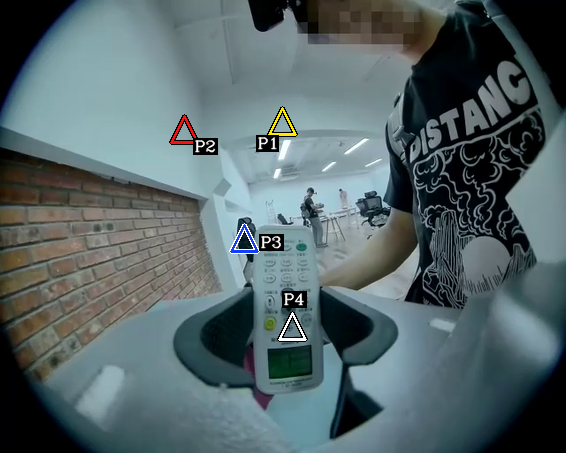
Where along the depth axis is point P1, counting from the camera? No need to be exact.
Estimated at 153 cm.
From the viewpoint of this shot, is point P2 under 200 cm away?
Yes
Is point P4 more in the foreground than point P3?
Yes
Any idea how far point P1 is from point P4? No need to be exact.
202 cm or so.
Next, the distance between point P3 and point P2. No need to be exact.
My estimate is 192 cm.
